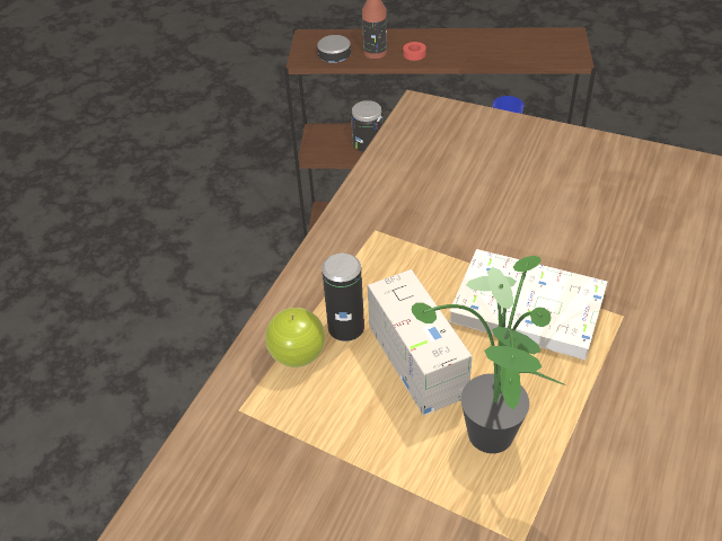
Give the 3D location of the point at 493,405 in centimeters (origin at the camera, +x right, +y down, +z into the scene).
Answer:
(16.2, 16.5, 103.6)

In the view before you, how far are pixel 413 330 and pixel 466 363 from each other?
3.18 inches

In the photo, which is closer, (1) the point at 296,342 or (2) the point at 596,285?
(1) the point at 296,342

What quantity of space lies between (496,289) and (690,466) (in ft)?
1.340

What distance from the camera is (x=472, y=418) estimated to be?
102.3cm

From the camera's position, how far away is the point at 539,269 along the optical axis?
1.257m

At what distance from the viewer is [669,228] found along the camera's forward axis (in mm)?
1343

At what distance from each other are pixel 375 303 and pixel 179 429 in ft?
1.025

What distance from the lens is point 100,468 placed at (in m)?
2.081

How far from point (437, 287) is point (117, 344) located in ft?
4.456

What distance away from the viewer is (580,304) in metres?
1.207

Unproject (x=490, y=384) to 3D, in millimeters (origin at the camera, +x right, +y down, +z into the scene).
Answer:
(161, 143, 1057)

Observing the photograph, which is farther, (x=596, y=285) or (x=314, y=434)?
(x=596, y=285)

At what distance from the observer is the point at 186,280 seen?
251.8cm

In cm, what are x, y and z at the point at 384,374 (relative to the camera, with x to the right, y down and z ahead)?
(3.2, 14.4, 116.6)

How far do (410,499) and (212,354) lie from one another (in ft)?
4.489

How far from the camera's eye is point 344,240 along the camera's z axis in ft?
4.437

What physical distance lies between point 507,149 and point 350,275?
51.8 centimetres

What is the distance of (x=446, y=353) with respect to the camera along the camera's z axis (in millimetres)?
1072

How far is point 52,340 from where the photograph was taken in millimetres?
2372
